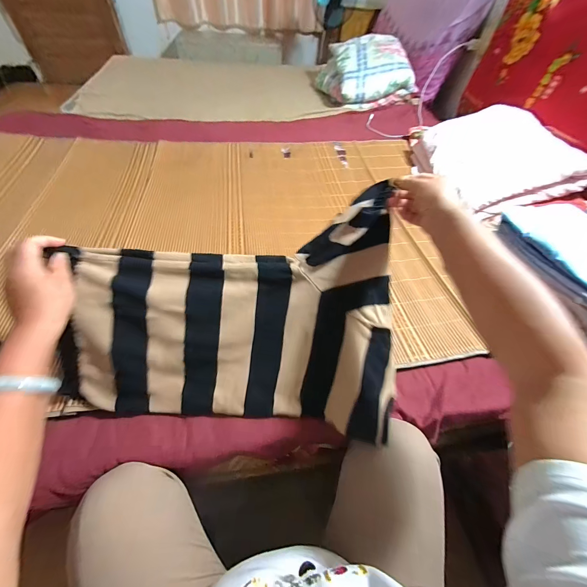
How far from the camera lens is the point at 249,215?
78.7cm

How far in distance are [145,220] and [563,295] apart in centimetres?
97.9

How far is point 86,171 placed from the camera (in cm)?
82.7

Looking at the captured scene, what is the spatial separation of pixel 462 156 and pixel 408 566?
1080 millimetres

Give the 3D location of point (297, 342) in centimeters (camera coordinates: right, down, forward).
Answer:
(0.8, 8.7, 46.4)

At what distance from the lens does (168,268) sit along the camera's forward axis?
0.41 m

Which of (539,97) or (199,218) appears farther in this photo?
(539,97)

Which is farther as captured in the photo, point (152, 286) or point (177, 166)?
point (177, 166)

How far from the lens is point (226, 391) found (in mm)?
439

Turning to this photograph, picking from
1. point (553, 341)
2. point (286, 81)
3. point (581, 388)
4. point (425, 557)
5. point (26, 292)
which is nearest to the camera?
point (581, 388)

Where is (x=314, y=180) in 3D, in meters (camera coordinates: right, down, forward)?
(0.075, -0.413, 0.959)

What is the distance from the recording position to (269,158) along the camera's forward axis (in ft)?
3.30

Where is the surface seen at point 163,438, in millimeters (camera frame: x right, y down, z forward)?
(-210, 233, 421)

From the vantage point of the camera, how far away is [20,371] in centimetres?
30.2

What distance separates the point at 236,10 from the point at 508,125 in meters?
2.28

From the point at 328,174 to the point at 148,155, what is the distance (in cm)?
65.0

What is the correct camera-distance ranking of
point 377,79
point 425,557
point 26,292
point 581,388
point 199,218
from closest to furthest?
point 581,388 → point 26,292 → point 425,557 → point 199,218 → point 377,79

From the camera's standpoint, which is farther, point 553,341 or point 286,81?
point 286,81

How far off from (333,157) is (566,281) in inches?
32.49

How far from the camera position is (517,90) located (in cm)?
96.5

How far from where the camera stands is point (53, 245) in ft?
1.21

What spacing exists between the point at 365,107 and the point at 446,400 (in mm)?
1412

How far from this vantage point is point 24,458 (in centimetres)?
27.1
